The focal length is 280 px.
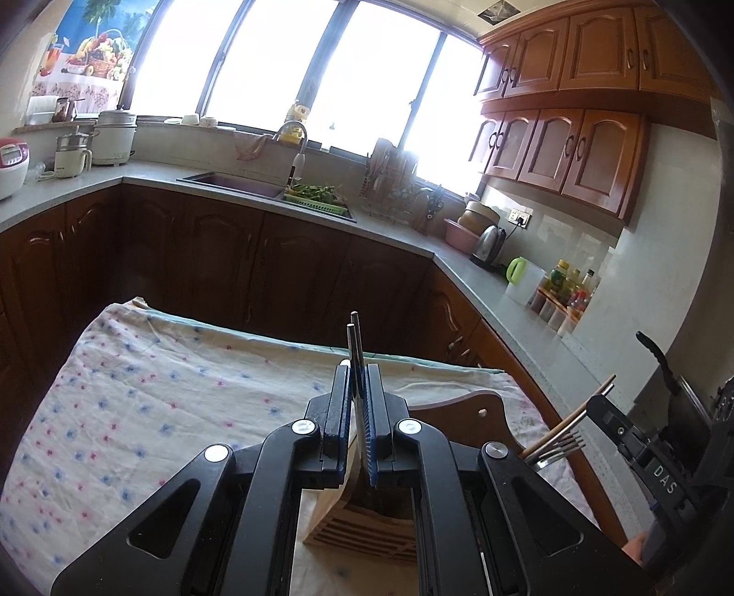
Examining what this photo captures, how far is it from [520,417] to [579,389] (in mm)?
244

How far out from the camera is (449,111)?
1.497 m

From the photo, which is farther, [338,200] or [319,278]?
[338,200]

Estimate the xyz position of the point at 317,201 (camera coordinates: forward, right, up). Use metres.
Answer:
(1.143, -0.152, 0.421)

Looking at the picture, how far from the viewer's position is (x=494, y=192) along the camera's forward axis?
164.9 cm

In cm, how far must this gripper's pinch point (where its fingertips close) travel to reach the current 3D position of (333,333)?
119.2

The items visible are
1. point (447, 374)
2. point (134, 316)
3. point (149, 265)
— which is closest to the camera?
point (134, 316)

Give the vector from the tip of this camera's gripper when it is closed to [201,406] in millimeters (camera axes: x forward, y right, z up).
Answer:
(142, -172, -85)

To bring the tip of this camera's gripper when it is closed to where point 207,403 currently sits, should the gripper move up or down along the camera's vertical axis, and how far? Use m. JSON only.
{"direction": "down", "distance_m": 0.083}

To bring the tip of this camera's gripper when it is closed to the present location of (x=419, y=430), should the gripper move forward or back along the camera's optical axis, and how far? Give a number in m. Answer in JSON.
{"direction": "back", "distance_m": 0.056}

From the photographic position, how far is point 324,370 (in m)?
0.396

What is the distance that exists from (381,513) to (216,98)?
6.753 ft

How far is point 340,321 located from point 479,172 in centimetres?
113.3

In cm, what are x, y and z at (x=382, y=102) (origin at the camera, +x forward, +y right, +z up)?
(145.6, 18.3, 124.2)

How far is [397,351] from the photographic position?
4.221 feet

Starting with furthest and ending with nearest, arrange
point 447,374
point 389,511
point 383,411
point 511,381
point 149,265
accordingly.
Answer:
point 149,265 > point 511,381 > point 447,374 > point 389,511 > point 383,411

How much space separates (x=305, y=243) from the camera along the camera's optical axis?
109.5cm

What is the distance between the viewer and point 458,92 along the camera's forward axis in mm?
1430

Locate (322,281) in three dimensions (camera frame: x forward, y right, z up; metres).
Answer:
(1.182, -0.130, 0.081)

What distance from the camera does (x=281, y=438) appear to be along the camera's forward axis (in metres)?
0.071

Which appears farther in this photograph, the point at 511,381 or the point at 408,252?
the point at 408,252

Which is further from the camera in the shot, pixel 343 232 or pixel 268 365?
pixel 343 232

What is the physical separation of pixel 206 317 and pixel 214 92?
1434mm

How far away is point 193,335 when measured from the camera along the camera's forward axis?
359mm

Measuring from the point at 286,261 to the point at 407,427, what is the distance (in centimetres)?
110.3

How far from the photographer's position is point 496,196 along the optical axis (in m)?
1.628

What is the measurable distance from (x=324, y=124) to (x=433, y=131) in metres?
0.711
